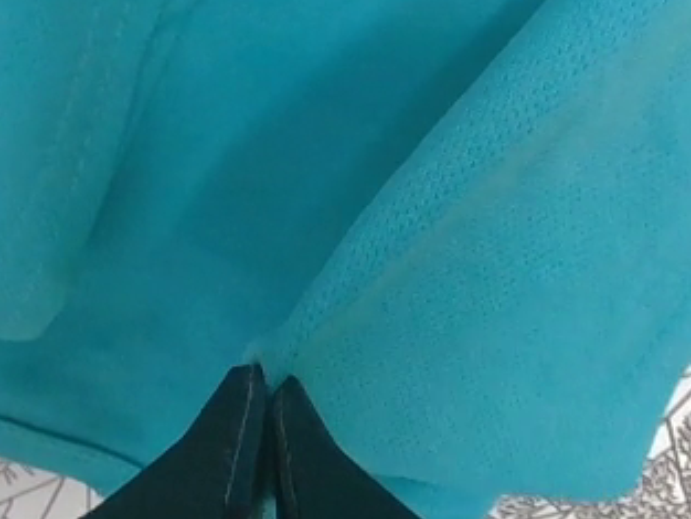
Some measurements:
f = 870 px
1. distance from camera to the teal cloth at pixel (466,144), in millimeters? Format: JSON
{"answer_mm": 141}
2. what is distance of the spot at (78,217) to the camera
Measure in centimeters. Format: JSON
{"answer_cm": 16.1}
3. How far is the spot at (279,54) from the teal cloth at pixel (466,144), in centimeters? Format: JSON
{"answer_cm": 4.5}
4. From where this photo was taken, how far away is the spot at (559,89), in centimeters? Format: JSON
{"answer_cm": 14.1}
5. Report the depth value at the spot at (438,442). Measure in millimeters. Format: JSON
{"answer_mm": 178}
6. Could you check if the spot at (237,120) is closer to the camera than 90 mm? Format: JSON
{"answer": false}
